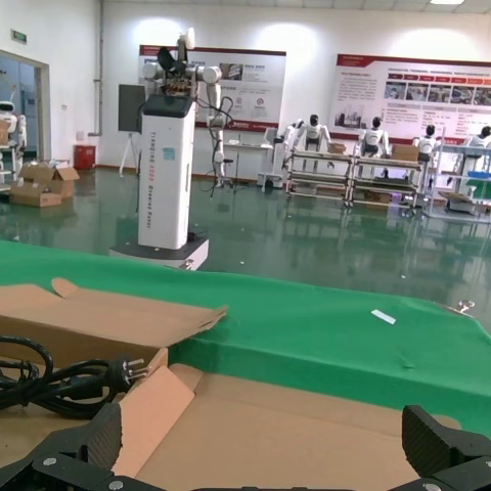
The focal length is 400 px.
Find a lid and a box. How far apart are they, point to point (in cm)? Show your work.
Lid: at (141, 321), depth ≈ 55.6 cm
Box: at (403, 152), depth ≈ 561.3 cm
Difference across the image ≈ 292.6 cm
Depth difference = 561.3 - 55.6 = 505.7 cm
Total distance = √(difference across the image² + depth difference²) = √(292.6² + 505.7²) = 584.2 cm
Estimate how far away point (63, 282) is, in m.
0.691
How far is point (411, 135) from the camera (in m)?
6.079
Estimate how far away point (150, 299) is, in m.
0.682
